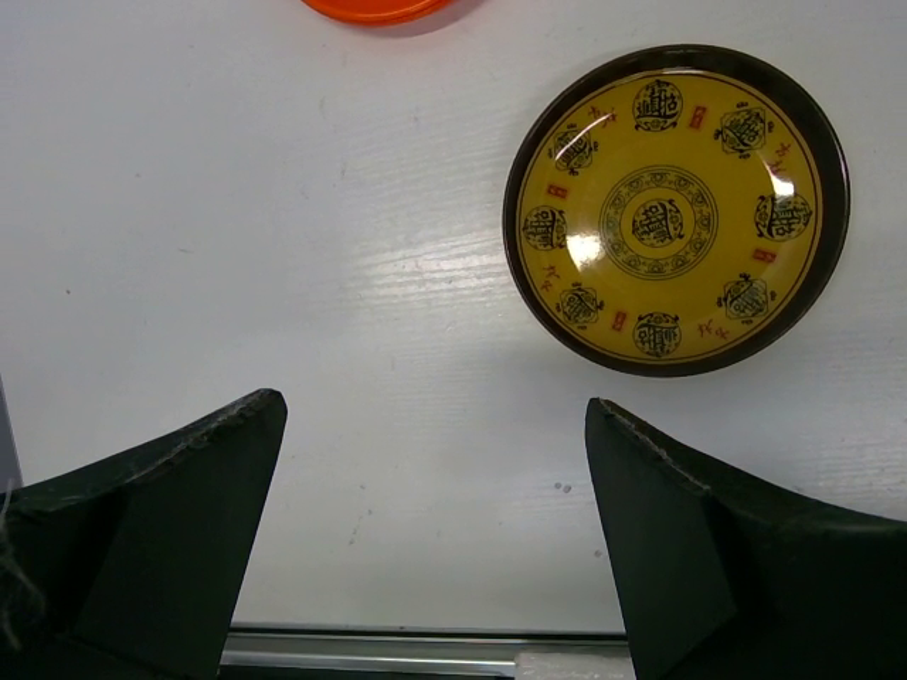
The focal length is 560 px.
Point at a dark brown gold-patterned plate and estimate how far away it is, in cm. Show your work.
Position in the image: (678, 199)
Edges: (505, 211), (848, 211)
Span in pixels = 848 - 505 = 343 px
True span ≈ 15.0 cm
Distance from the camera = focal length × true span / span in pixels = 560 × 15.0 / 343 = 24.5 cm
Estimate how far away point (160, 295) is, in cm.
35.1
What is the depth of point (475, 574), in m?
0.32
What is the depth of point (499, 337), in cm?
29.8
